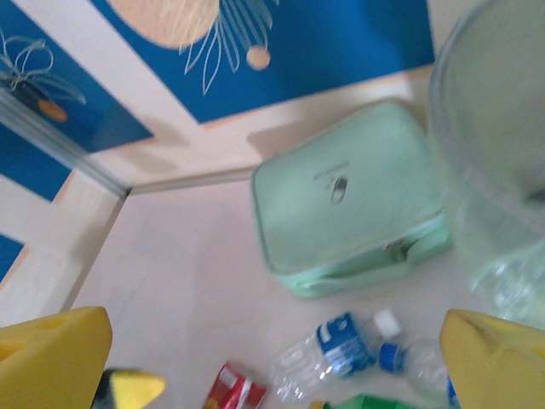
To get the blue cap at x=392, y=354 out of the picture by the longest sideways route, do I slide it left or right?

left

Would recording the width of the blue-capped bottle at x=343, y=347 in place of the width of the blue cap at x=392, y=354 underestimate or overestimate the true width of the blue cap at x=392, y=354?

overestimate

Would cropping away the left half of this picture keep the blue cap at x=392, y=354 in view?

yes

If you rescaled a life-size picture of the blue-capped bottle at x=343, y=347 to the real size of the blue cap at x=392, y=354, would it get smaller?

yes

